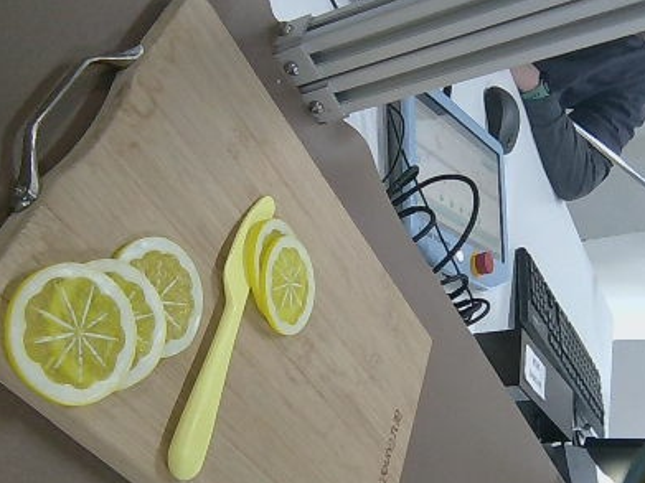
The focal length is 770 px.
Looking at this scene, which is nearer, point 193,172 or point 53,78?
point 53,78

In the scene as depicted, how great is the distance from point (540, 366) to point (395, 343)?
516 millimetres

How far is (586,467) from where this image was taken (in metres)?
1.152

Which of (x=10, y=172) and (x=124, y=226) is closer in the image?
(x=10, y=172)

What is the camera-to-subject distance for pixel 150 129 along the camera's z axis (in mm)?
390

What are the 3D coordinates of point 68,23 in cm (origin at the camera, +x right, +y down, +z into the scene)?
(-11.9, -10.2, 38.2)

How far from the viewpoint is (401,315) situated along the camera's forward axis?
58.2 centimetres

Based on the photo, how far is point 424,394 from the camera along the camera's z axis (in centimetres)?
62.8

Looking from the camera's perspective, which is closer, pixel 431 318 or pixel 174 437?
pixel 174 437

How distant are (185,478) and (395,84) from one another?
0.920 ft

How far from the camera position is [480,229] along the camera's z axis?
3.264 feet

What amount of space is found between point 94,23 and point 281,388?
0.215 metres

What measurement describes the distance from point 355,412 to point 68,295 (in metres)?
0.239

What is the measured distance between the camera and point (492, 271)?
39.44 inches

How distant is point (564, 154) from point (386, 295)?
0.923m

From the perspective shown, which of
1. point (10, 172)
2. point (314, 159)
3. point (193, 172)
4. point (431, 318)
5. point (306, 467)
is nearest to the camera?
point (10, 172)

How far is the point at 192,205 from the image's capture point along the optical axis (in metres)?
0.406

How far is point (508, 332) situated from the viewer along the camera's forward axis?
97.3cm

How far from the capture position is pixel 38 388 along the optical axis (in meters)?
0.305

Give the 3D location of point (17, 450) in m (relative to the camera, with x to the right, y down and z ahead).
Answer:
(-0.123, 0.085, 0.318)

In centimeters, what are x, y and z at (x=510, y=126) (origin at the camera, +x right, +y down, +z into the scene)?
(29.4, -18.1, 119.2)

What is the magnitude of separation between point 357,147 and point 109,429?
1.027ft

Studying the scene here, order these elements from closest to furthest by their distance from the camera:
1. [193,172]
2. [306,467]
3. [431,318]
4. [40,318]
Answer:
1. [40,318]
2. [193,172]
3. [306,467]
4. [431,318]
